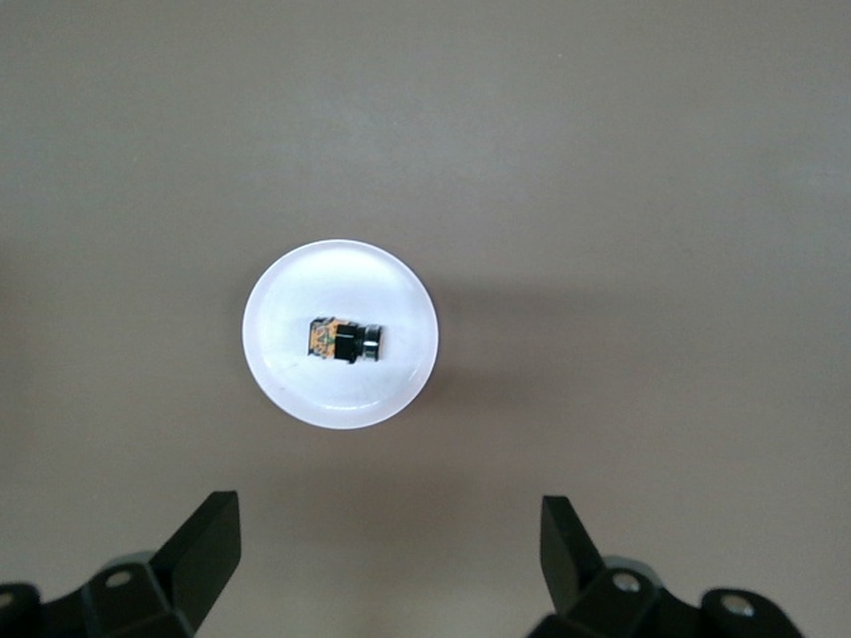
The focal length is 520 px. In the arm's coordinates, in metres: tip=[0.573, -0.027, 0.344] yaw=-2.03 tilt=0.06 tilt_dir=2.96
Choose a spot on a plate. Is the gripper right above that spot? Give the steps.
Plate: pixel (282, 383)
Going straight down, the gripper lands at: (407, 321)
Error right in the image ≈ -0.125 m
Error up in the image ≈ -0.061 m
Image right, in the arm's axes = (cos(yaw), sin(yaw)) = (cos(-2.03), sin(-2.03)) = (-0.443, -0.896)
Image up, in the arm's axes = (-sin(yaw), cos(yaw)) = (0.896, -0.443)
Move = error right · image right + error up · image up = -0.125 · (-0.443, -0.896) + (-0.061) · (0.896, -0.443) = (0.001, 0.139) m
Target = tip + move = (0.573, -0.027) + (0.001, 0.139) = (0.574, 0.112) m
Length of the move = √(0.001² + 0.139²) = 0.139 m
Lined up (within 0.02 m)? 0.139 ≥ 0.02, so no
